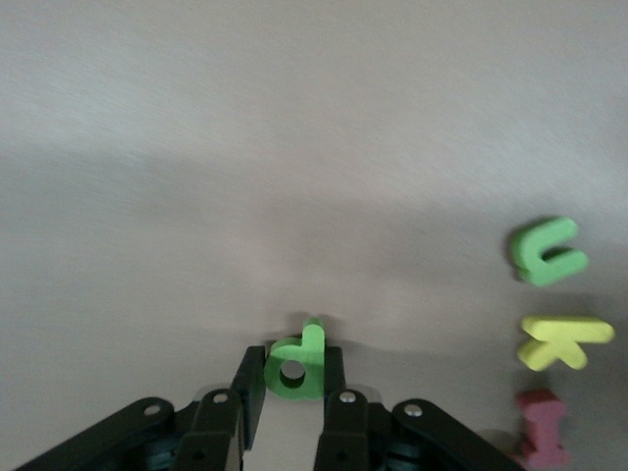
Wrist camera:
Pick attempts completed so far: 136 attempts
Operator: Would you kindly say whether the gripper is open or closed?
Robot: The gripper is partly open, with a green piece between its fingers.
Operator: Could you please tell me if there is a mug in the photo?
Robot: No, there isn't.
Operator: The red letter @ 543,442 is how far from the camera, in inches?
Robot: Maybe 6.5 in.
Operator: What's the camera's distance to the small green letter @ 307,346, in inches?
Robot: The camera is 5.9 in from the small green letter @ 307,346.
Operator: What's the range from the camera to the surface at 235,291, in inches?
Robot: It's roughly 6.3 in from the lens.
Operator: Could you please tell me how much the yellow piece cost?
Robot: I'm sorry, but I can't tell its price from a photo.
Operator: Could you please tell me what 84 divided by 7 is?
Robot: It is 12.
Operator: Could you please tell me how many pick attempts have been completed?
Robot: 136 attempts
